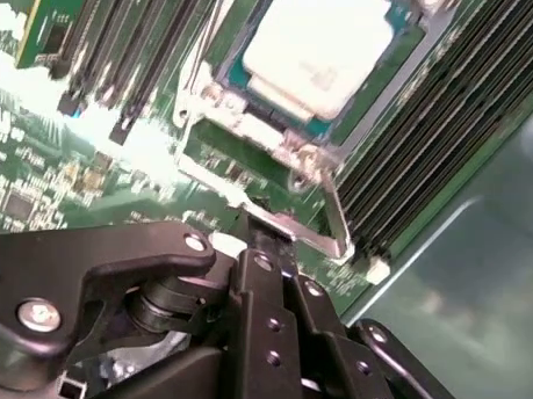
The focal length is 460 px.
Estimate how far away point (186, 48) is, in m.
0.17
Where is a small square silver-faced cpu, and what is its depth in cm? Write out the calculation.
Position in the image: (322, 45)
Edge pixels: (267, 12), (369, 73)
Apparent size = sqrt((369 - 267)**2 + (73 - 12)**2) = 119 px
Real size ~ 4.3 cm
Depth = focal length * real size / apparent size = 460 * 4.3 / 119 = 16.6 cm
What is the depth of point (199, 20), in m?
0.16
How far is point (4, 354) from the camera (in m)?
0.07
